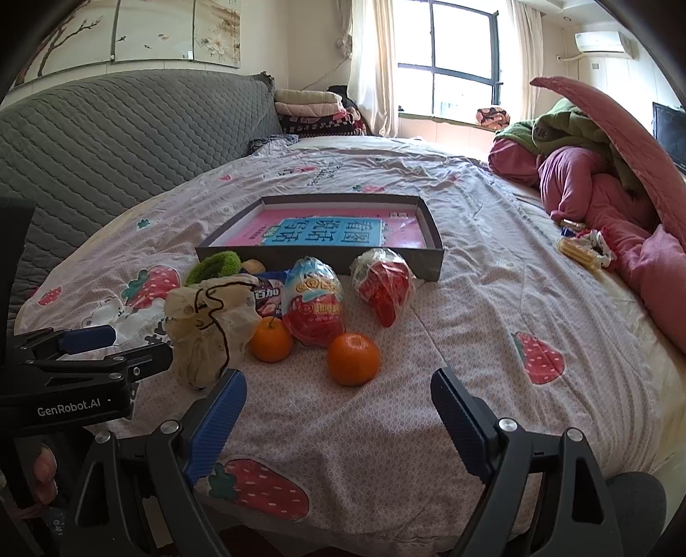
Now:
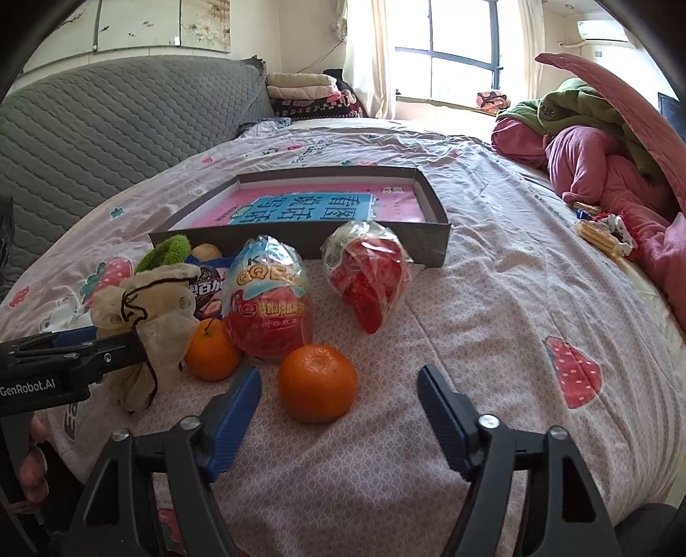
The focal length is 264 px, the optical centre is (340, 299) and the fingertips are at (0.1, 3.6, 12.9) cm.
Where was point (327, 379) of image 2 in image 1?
[363, 353]
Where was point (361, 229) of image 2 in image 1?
[381, 255]
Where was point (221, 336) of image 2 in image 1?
[281, 328]
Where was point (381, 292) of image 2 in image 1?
[395, 298]
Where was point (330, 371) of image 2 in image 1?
[364, 349]
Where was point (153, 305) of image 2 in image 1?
[227, 299]
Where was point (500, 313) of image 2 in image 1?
[479, 314]
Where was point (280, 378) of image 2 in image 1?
[329, 355]
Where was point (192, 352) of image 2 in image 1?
[255, 340]
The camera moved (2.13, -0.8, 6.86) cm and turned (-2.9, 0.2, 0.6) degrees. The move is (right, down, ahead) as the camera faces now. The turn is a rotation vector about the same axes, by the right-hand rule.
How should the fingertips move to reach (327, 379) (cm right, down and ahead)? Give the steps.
Match in image 1: (363, 353)
Lens distortion: small
Without the rotation = (363, 353) rotated by (2.9, -0.2, -0.6) degrees = (362, 339)
Disparity in y = 339 − 379 = -40 px
Pixels from centre = 339 − 299 = 40 px
Depth = (focal length × move down − pixels from centre × move ahead) / disparity = (264 × (-0.8) − 40 × 6.86) / (-40) = (-211.2 − 274.4) / (-40) = -485.6 / (-40) = 12.1 cm
Right of the camera = (x − centre x) × depth / focal length = (327 − 340) × 12.1 / 264 = -0.6 cm
Down from the camera = (y − centre y) × depth / focal length = (379 − 299) × 12.1 / 264 = 3.7 cm
From the fingertips = (right, down, depth) − fingertips = (-0.6, 3.7, 12.1) − (0.1, 3.6, 12.9) = (-0.7, 0.1, -0.8) cm
If I closed now, would that point be between the fingertips? yes
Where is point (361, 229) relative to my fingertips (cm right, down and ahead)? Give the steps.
Match in image 1: (381, 255)
Lens distortion: small
Without the rotation = (381, 255) rotated by (2.9, -0.2, -0.6) degrees = (380, 241)
Disparity in x = 380 − 361 = 19 px
Pixels from centre = 380 − 340 = 40 px
Depth = (focal length × move right − pixels from centre × move ahead) / disparity = (264 × 2.13 − 40 × 6.86) / 19 = (562.32 − 274.4) / 19 = 287.92 / 19 = 15.2 cm
Right of the camera ≈ 1.3 cm
Down from the camera ≈ -4.2 cm
From the fingertips = (right, down, depth) − fingertips = (1.3, -4.2, 15.2) − (0.1, 3.6, 12.9) = (1.2, -7.8, 2.3) cm
If I closed now, would that point be between the fingertips? no
